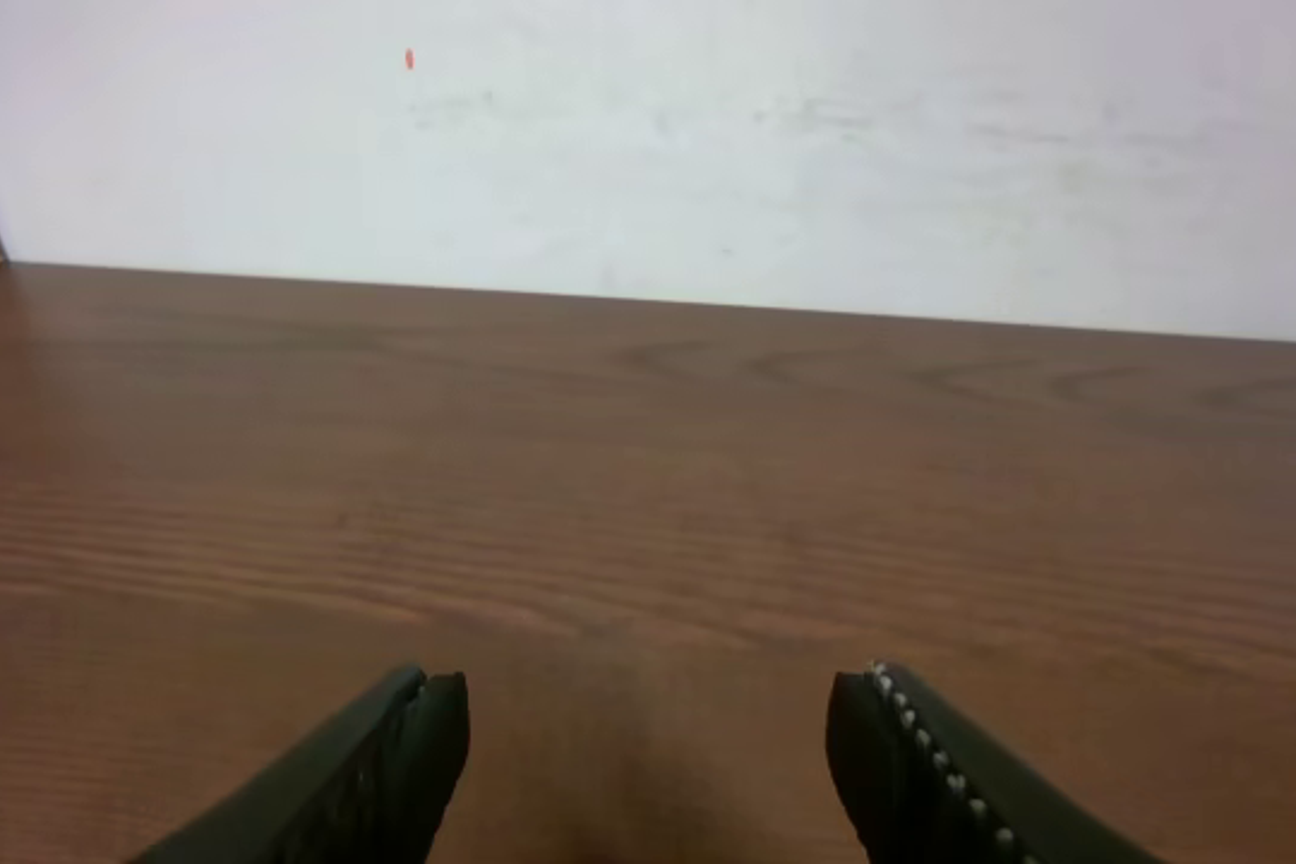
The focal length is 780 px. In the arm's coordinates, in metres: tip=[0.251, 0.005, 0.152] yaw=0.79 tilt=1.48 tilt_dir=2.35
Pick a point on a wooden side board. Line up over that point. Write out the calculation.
Wooden side board: at (253, 488)
Where the gripper would land: below the picture
Error right in the picture ≈ -0.195 m
Error up in the picture ≈ 0.262 m
Picture right, in the arm's axes = (cos(yaw), sin(yaw)) = (cos(0.79), sin(0.79)) = (0.704, 0.710)
Picture up, in the arm's axes = (-sin(yaw), cos(yaw)) = (-0.710, 0.704)
Move = error right · picture right + error up · picture up = -0.195 · (0.704, 0.710) + 0.262 · (-0.710, 0.704) = (-0.323, 0.046) m
Target = tip + move = (0.251, 0.005) + (-0.323, 0.046) = (-0.072, 0.051) m
Distance to move = √((-0.323)² + 0.046²) = 0.326 m
Already lined up (within 0.02 m)? 0.326 ≥ 0.02, so no
